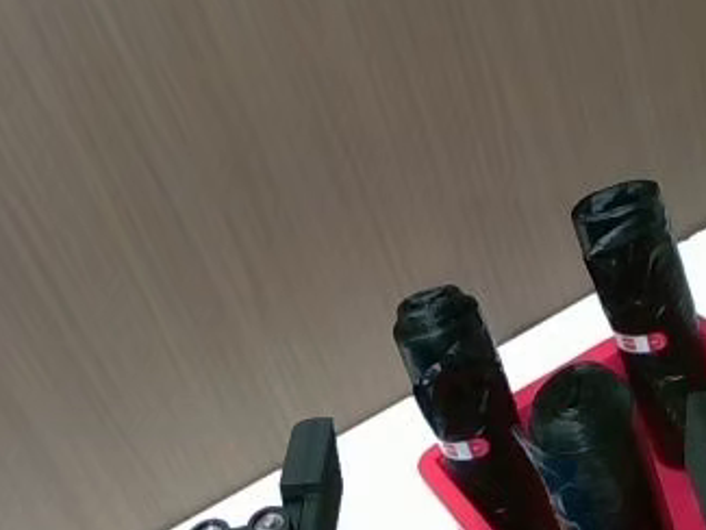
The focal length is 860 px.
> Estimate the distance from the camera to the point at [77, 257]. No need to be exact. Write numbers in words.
fifty-three centimetres
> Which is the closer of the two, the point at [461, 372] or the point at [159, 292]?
the point at [461, 372]
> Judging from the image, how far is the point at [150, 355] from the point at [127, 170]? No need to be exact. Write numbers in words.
twelve centimetres
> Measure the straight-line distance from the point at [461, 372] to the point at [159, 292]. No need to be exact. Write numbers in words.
twenty-four centimetres
